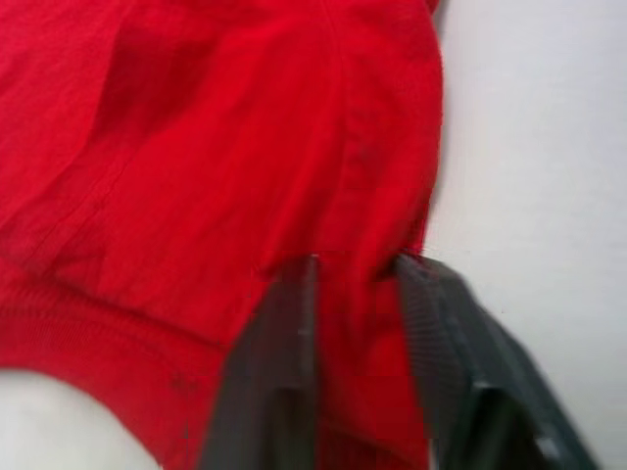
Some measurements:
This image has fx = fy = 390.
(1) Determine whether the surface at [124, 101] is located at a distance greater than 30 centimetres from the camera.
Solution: no
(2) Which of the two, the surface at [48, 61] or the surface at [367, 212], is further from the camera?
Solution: the surface at [48, 61]
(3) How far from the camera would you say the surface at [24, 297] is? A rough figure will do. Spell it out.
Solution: ten centimetres
